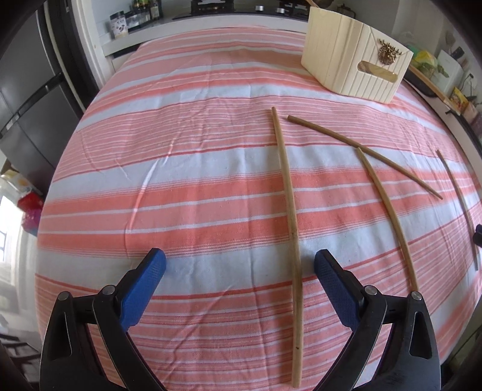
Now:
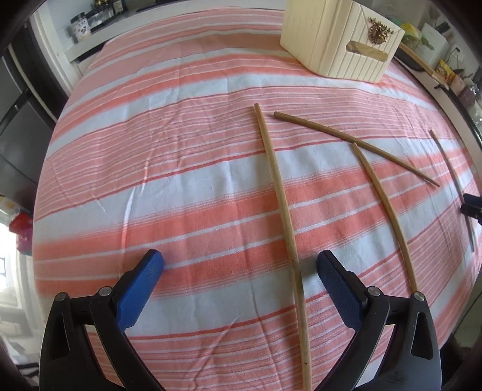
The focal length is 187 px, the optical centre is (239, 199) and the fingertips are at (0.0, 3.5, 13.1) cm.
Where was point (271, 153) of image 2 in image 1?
[281, 146]
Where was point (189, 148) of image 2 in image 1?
[212, 134]
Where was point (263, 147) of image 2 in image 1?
[275, 140]
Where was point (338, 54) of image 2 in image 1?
[350, 72]
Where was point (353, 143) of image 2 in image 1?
[358, 148]
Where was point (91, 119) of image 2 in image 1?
[125, 104]
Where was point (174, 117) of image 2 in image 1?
[201, 110]
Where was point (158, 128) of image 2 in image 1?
[186, 117]
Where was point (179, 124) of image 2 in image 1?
[205, 116]
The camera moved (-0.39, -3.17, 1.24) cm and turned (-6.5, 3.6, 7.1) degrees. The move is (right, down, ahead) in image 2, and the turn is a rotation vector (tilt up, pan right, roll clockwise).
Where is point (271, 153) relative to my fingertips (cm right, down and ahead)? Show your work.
Same point in image 1: (281, 146)
Lens distortion: small
Without the rotation = (281, 146) rotated by (6.5, -3.6, -7.1) degrees = (262, 119)
Parallax in y = 119 - 153 = -34 px
Pixels from centre = 119 - 199 = -80 px
Depth = (focal length * move down - pixels from centre * move ahead) / parallax = (187 * (-3.17) - (-80) * 1.24) / (-34) = (-592.79 - (-99.2)) / (-34) = -493.59 / (-34) = 14.5 cm
Right of the camera = (x - centre x) * depth / focal length = (271 - 239) * 14.5 / 187 = 2.5 cm
Down from the camera = (y - centre y) * depth / focal length = (153 - 199) * 14.5 / 187 = -3.6 cm
From the fingertips = (right, down, depth) - fingertips = (2.5, -3.6, 14.5) - (0.0, 3.5, 13.1) = (2.5, -7.1, 1.4) cm
Would the fingertips close on that exact spot? no
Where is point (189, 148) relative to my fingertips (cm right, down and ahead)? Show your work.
Same point in image 1: (212, 134)
Lens distortion: small
Without the rotation = (212, 134) rotated by (6.5, -3.6, -7.1) degrees = (189, 113)
Parallax in y = 113 - 148 = -35 px
Pixels from centre = 113 - 199 = -86 px
Depth = (focal length * move down - pixels from centre * move ahead) / parallax = (187 * (-3.17) - (-86) * 1.24) / (-35) = (-592.79 - (-106.64)) / (-35) = -486.15 / (-35) = 13.9 cm
Right of the camera: about -3.9 cm
Down from the camera: about -4.0 cm
From the fingertips = (right, down, depth) - fingertips = (-3.9, -4.0, 13.9) - (0.0, 3.5, 13.1) = (-3.9, -7.5, 0.8) cm
Would the fingertips close on that exact spot? no
